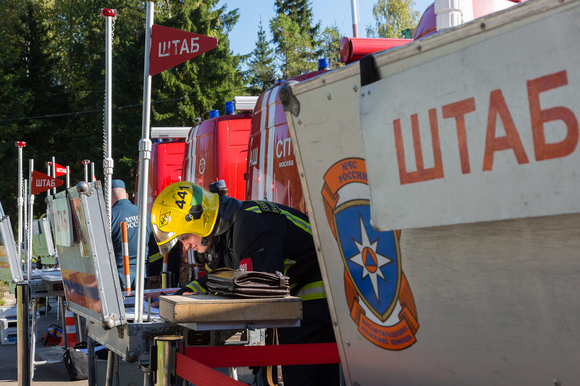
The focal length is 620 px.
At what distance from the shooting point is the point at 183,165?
947 centimetres

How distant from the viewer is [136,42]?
3183 centimetres

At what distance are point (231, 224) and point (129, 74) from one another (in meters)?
28.9

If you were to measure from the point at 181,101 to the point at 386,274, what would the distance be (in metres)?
29.1

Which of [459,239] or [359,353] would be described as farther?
[359,353]

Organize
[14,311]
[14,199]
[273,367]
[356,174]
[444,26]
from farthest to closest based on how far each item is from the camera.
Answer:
[14,199], [14,311], [273,367], [444,26], [356,174]

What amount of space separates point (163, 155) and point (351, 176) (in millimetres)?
9483

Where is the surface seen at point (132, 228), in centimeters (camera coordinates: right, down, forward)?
(-157, 35, 615)

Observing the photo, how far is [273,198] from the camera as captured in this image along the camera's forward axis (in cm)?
579

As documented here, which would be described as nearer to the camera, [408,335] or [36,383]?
[408,335]

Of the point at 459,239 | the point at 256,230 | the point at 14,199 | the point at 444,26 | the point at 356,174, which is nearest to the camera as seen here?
the point at 459,239

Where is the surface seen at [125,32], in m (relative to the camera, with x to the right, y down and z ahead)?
(-8.40, -8.22, 31.52)

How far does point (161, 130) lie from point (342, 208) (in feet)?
32.6

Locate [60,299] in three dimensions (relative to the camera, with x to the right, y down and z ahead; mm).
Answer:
(-2347, 1090, 6301)

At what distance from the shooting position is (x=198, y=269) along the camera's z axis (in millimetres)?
8000

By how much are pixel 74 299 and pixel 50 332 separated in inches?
166

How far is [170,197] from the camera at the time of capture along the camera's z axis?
342 cm

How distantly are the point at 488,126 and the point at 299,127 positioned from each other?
2.48 feet

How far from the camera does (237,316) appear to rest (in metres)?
2.40

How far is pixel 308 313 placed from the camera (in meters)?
3.22

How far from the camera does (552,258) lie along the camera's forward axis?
3.98 ft

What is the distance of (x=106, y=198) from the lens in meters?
4.87

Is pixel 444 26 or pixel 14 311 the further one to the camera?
pixel 14 311
